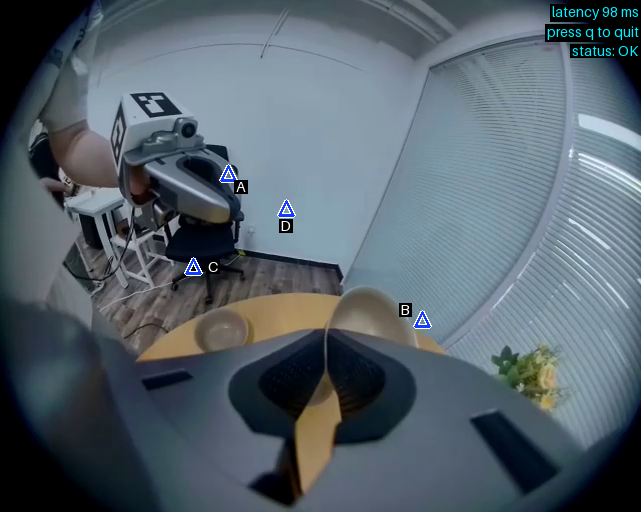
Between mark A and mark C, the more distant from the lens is mark C.
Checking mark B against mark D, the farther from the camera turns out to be mark D.
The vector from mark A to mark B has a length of 97 centimeters.
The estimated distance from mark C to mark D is 108 centimeters.
